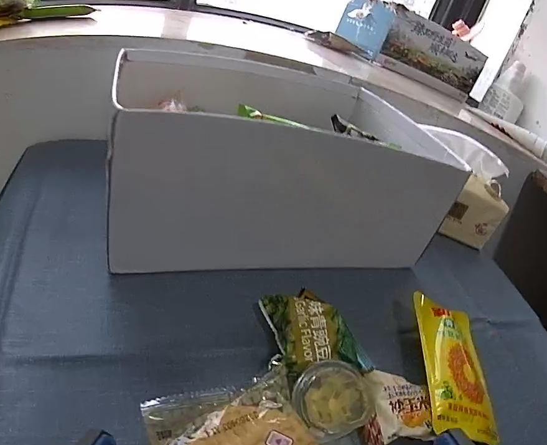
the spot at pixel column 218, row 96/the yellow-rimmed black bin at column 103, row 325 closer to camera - No yellow-rimmed black bin in this image.
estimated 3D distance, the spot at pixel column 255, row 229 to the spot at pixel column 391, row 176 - 11.0cm.
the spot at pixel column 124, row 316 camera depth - 22.7cm.
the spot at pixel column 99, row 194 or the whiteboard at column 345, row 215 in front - Not in frame.
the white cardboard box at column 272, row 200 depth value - 26.3cm.
